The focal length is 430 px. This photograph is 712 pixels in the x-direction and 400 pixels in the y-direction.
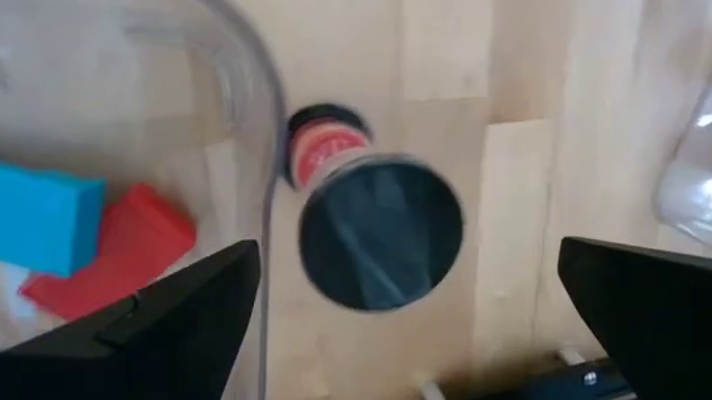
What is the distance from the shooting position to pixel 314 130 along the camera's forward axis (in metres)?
0.184

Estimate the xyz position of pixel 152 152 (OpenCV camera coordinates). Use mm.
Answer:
(-88, -21, 188)

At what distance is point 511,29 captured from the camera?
20.7 cm

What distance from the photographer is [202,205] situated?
20.1 cm

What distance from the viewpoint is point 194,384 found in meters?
0.079

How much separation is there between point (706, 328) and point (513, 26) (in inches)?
7.07

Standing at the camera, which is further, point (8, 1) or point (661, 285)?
point (8, 1)

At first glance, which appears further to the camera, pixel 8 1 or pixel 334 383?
pixel 334 383

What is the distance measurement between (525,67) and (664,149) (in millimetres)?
121

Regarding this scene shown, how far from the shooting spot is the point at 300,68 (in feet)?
0.624

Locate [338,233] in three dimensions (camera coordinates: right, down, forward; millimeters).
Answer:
(-4, 9, 111)

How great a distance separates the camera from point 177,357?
7.3 cm

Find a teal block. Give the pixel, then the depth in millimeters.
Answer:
(24, 220), 157 millimeters

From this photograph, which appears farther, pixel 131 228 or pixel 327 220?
pixel 131 228

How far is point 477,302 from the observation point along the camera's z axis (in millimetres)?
264

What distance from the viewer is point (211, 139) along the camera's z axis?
0.191m

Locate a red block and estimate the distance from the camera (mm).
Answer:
(113, 256), 179 mm

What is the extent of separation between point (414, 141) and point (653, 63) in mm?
152

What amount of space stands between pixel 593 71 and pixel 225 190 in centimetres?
20.4
